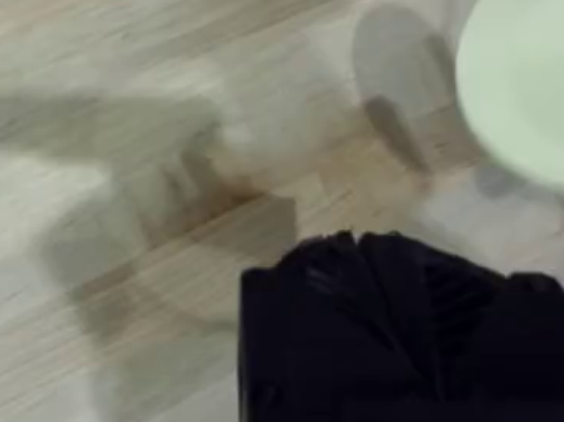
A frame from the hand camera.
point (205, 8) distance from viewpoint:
32.9 centimetres
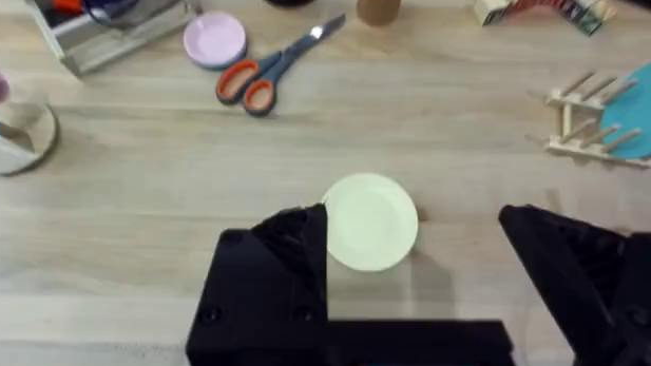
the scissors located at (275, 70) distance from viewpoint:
49.8 centimetres
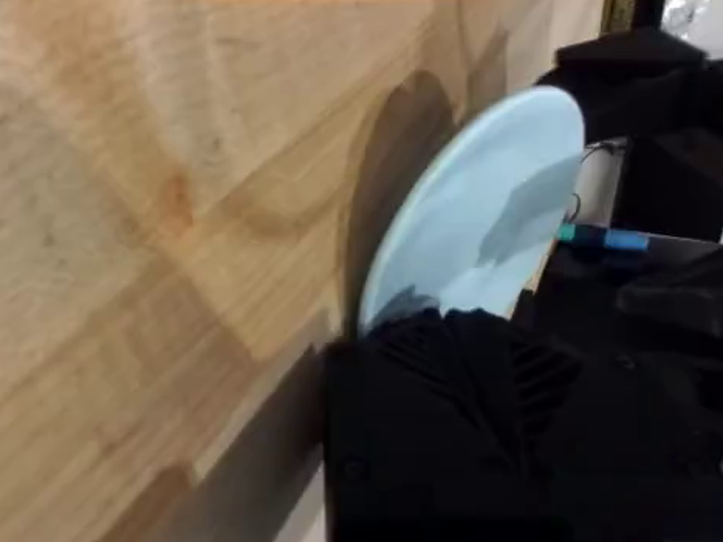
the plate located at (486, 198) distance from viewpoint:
19.1 centimetres
